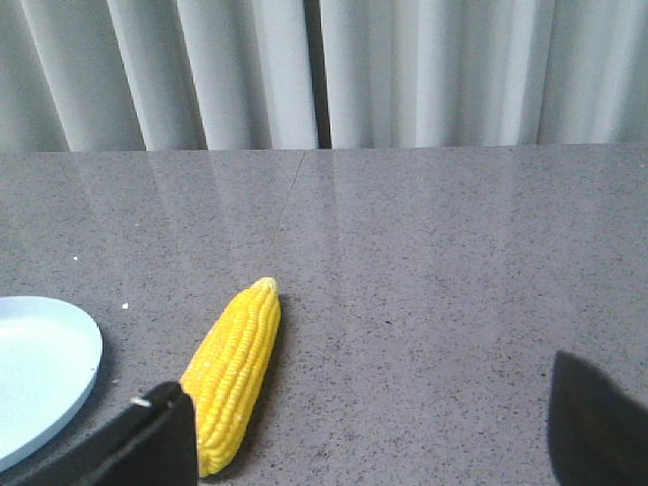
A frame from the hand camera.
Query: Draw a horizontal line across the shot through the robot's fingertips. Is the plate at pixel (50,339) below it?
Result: No.
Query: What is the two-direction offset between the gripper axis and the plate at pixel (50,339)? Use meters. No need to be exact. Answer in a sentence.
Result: Shift 0.26 meters to the left and 0.15 meters down.
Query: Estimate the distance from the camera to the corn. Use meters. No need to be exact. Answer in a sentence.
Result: The corn sits about 0.36 meters away.
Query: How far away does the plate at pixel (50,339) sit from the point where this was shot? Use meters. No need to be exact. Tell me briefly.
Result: About 0.45 meters.
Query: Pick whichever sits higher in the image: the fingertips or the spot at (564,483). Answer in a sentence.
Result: In the image, the fingertips appear higher than the spot at (564,483).
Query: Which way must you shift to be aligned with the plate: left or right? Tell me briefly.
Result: Left.
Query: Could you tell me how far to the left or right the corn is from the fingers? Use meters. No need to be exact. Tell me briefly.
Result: Maybe 0.09 meters to the left.
